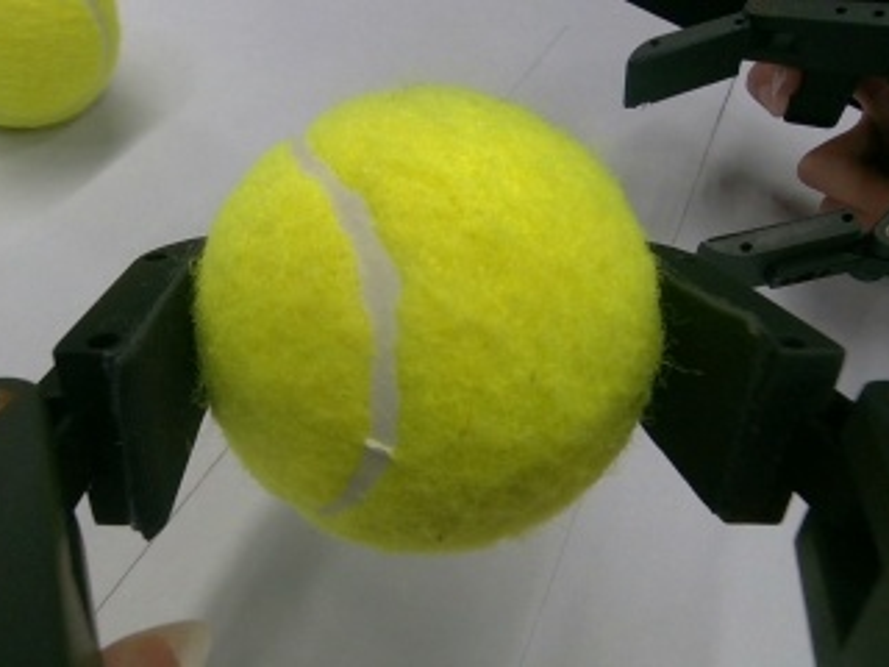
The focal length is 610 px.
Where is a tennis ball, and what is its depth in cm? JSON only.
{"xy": [429, 320], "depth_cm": 7.3}
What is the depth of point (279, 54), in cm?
25.8
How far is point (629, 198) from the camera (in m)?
0.260
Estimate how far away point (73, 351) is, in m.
0.072
